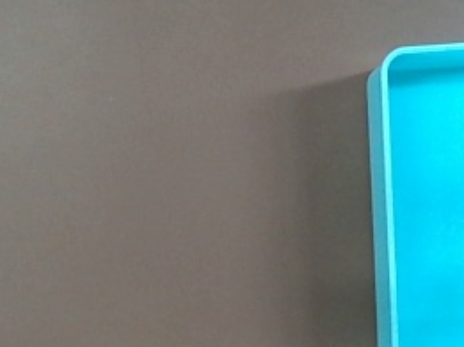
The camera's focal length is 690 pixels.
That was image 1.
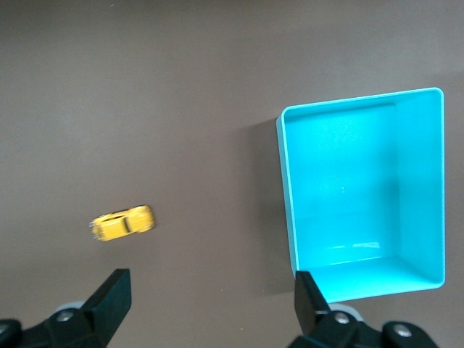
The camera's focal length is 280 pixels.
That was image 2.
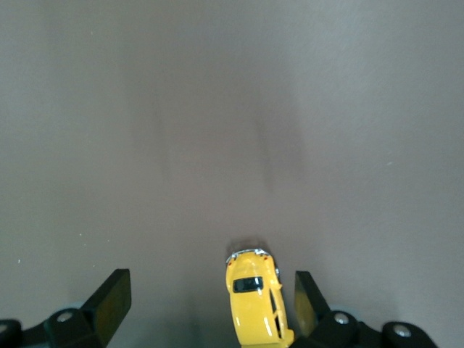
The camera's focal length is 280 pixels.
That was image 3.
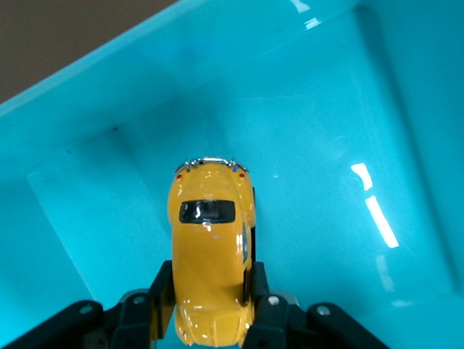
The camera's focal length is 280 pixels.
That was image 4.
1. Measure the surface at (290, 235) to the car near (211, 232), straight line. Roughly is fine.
Best guess: 11 cm.
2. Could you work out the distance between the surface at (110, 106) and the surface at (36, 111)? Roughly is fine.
The distance is about 4 cm.
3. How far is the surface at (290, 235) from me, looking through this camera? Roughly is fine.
Roughly 22 cm from the viewpoint.
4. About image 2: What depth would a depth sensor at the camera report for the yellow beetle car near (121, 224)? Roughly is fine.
The yellow beetle car near (121, 224) sits about 50 cm away.
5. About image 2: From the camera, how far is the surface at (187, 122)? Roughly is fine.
Maybe 50 cm.
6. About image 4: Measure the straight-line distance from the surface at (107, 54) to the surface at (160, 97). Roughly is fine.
9 cm or so.
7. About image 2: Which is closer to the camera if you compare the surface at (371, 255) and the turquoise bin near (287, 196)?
The turquoise bin near (287, 196) sits closer.
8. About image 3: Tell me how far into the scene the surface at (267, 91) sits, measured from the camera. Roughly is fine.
Depth: 25 cm.
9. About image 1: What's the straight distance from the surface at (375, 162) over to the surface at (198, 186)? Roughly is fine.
The distance is about 14 cm.
